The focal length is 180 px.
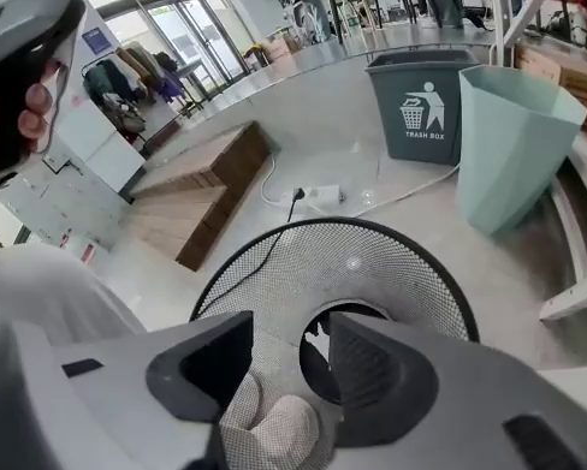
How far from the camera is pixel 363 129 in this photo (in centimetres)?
59.5

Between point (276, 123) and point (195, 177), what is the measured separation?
43.1 centimetres

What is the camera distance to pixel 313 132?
0.70 m

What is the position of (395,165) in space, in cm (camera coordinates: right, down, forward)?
(31.7, -21.2, 49.9)

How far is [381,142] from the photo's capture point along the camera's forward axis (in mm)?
572

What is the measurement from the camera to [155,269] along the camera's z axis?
724 mm

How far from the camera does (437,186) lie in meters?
0.40

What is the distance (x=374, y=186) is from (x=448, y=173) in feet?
0.69

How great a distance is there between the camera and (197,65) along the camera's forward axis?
6.910 ft

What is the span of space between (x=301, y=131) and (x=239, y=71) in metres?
4.37

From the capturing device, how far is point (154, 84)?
5.222ft

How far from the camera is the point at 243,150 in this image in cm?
72.9

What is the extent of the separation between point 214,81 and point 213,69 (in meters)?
0.42

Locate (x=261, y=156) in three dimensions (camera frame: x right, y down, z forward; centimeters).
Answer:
(-15.5, -38.2, 83.0)

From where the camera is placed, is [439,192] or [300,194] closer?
[439,192]

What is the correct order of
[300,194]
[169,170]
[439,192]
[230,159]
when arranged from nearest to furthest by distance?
[439,192] → [300,194] → [230,159] → [169,170]

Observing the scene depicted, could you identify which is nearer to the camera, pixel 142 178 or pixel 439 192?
pixel 439 192

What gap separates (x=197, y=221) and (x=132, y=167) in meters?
1.84

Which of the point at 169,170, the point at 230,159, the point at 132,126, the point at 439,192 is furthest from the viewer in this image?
the point at 132,126

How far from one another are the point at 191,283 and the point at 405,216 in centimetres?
69.5

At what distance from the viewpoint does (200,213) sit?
2.078ft

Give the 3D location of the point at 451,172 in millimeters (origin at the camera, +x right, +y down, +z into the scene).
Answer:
(434, -163, 390)

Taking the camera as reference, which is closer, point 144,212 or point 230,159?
point 230,159
